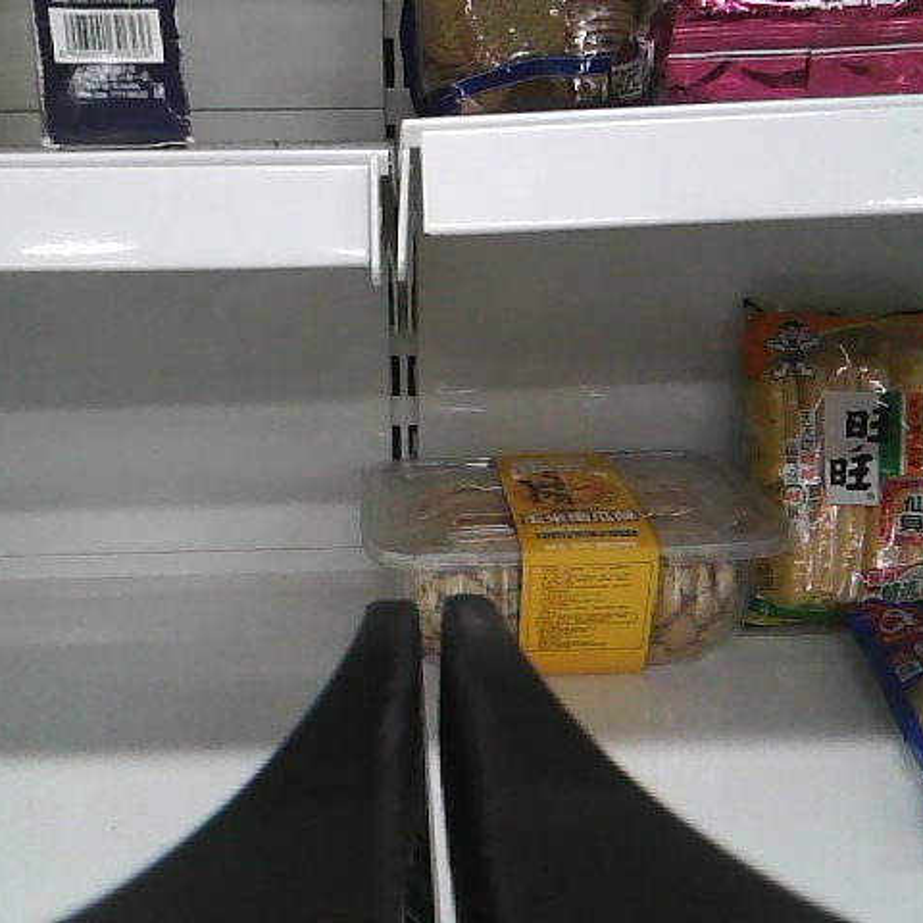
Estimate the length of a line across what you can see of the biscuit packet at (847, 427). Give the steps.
Physical span ≈ 18.5 cm
Opposite edges: (844, 613), (849, 315)
Span in the image = √((849 − 844)² + (613 − 315)²) = 298 px
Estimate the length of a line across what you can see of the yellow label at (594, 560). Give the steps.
Physical span ≈ 7.1 cm
Opposite edges: (524, 569), (657, 552)
Span in the image = √((657 − 524)² + (569 − 552)²) = 134 px
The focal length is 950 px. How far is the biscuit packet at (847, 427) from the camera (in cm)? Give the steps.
Depth = focal length × physical span ÷ span in the image = 950 × 18.5 ÷ 298 = 59.0 cm
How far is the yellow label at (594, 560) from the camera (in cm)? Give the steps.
Depth = focal length × physical span ÷ span in the image = 950 × 7.1 ÷ 134 = 50.3 cm
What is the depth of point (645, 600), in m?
0.52
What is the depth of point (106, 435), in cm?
65.1
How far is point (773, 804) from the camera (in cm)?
44.6
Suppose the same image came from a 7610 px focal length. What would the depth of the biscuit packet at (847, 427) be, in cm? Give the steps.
Depth = focal length × physical span ÷ span in the image = 7610 × 18.5 ÷ 298 = 472.4 cm
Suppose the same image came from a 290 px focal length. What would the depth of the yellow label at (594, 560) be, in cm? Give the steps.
Depth = focal length × physical span ÷ span in the image = 290 × 7.1 ÷ 134 = 15.4 cm
